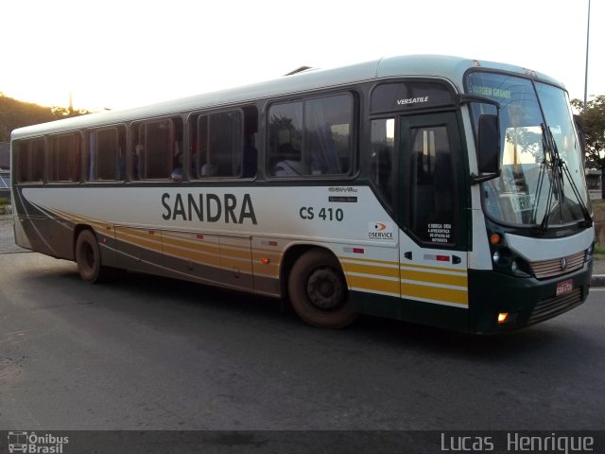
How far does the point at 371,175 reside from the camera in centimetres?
582

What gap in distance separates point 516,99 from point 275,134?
2.79 metres

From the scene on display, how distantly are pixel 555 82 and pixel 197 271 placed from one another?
5.15 metres

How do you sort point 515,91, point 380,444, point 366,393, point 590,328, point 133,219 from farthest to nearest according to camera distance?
point 133,219 > point 590,328 > point 515,91 > point 366,393 > point 380,444

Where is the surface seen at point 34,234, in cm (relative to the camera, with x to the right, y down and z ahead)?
(-557, 15, 1160)

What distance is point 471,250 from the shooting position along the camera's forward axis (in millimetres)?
5070

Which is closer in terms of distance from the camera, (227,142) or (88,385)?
(88,385)

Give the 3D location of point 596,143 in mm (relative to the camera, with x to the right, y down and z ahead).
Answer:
(25273, -7180, 47875)

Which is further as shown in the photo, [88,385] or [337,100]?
[337,100]

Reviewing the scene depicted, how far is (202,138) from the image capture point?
778 cm

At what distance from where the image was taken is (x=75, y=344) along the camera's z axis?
6125mm

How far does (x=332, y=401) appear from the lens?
4.43 metres

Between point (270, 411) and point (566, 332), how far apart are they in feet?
12.7

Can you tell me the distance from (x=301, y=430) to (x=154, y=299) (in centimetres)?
535

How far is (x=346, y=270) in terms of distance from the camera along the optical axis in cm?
611

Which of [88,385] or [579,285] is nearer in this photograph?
[88,385]

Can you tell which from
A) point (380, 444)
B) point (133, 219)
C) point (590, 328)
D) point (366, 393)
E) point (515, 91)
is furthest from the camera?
point (133, 219)

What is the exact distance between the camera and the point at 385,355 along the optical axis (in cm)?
563

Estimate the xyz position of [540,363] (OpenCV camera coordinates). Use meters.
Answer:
(2.25, 1.29, 5.28)

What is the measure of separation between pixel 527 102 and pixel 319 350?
3268mm

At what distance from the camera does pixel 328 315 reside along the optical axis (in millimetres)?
6570

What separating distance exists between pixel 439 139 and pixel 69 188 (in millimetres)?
7654

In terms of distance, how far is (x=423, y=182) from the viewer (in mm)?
5410
